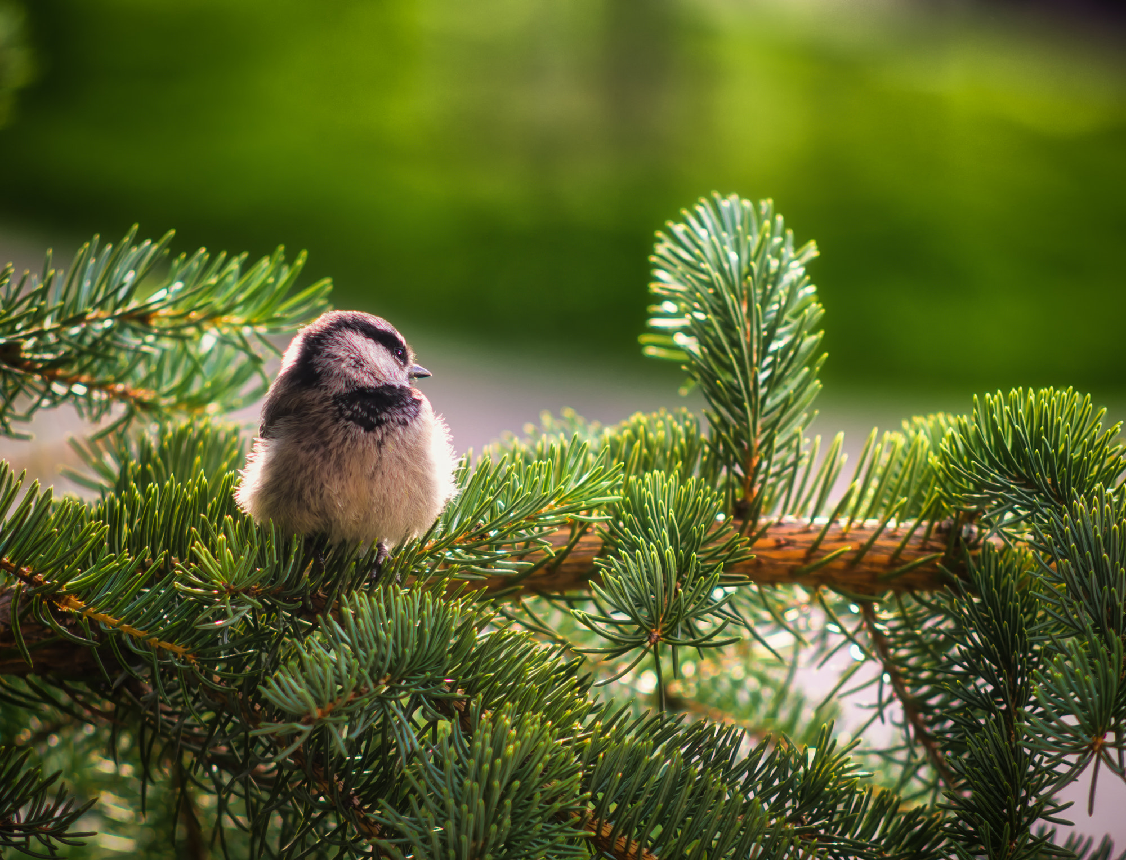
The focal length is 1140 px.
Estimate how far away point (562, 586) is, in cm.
34.6
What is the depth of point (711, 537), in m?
0.31
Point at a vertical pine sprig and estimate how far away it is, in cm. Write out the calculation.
Location: (740, 337)
Endpoints: (716, 195), (753, 529)
Span in the image = sqrt((753 - 716)^2 + (529 - 195)^2) = 336 px
Real span: about 10.3 cm
Distance = focal length * real span / span in the image = 1140 * 10.3 / 336 = 34.9 cm
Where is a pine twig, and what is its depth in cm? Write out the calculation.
Location: (905, 697)
Endpoints: (860, 605), (950, 787)
Span in the image = sqrt((950 - 860)^2 + (787 - 605)^2) = 203 px
Real span: about 6.1 cm
Distance = focal length * real span / span in the image = 1140 * 6.1 / 203 = 34.3 cm
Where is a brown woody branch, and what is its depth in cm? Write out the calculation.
Location: (778, 562)
Endpoints: (481, 582), (940, 555)
Span in the image = sqrt((940 - 481)^2 + (582 - 555)^2) = 460 px
Real span: about 13.8 cm
Distance = focal length * real span / span in the image = 1140 * 13.8 / 460 = 34.2 cm
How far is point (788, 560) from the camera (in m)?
0.34
